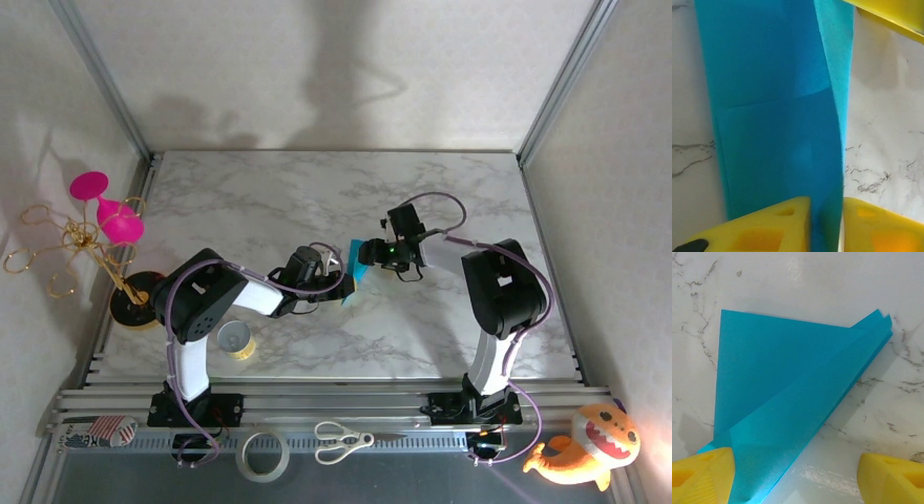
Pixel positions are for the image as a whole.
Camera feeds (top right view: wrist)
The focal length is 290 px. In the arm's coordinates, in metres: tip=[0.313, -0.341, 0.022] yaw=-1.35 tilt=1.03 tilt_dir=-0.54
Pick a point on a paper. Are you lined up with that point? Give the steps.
Paper: at (765, 80)
Spot straight below the gripper: (825, 211)
Offset right in the image: about -0.020 m
Offset up in the image: about 0.042 m
Image right, in the arm's axes = (cos(yaw), sin(yaw)) = (cos(-1.35), sin(-1.35)) = (0.219, -0.976)
Image up, in the arm's axes = (-sin(yaw), cos(yaw)) = (0.976, 0.219)
Move = offset right * image right + offset up * image up = -0.020 * (0.219, -0.976) + 0.042 * (0.976, 0.219) = (0.037, 0.029) m
Target = tip + move = (0.313, -0.341) + (0.037, 0.029) = (0.350, -0.312) m
Length of the move = sqrt(0.037^2 + 0.029^2) = 0.047 m
Lined up (within 0.02 m)? 0.047 >= 0.02, so no
